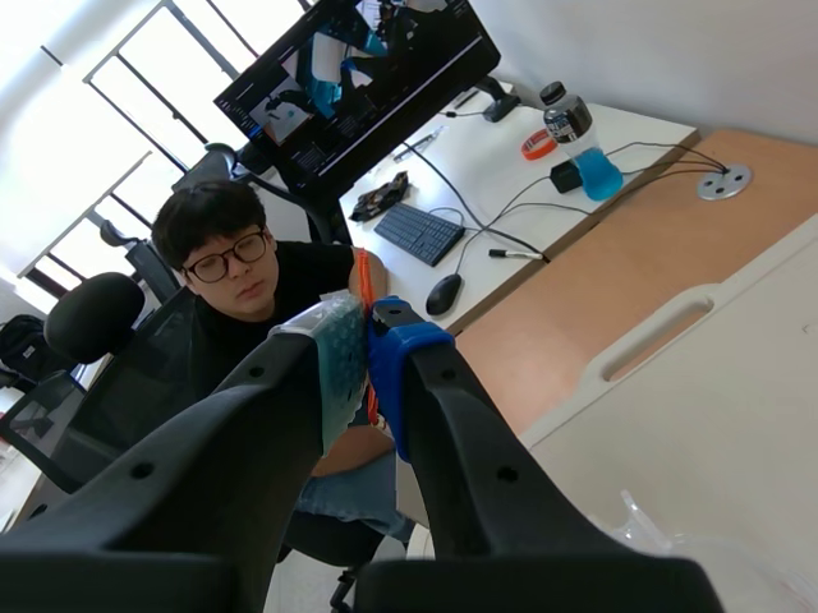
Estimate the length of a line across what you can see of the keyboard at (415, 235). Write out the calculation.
Actual size ≈ 11.7 cm
Endpoints: (407, 251), (429, 213)
Size in pixels = √((429 - 407)² + (251 - 213)²) = 44 px
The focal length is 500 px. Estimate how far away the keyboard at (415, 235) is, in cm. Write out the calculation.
Depth = focal length · actual size / size in pixels = 500 · 11.7 / 44 = 133.0 cm
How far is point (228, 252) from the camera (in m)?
0.88
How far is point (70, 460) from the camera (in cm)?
192.4
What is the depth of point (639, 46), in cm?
89.5
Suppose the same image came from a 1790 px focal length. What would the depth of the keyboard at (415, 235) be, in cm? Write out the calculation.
Depth = focal length · actual size / size in pixels = 1790 · 11.7 / 44 = 476.0 cm
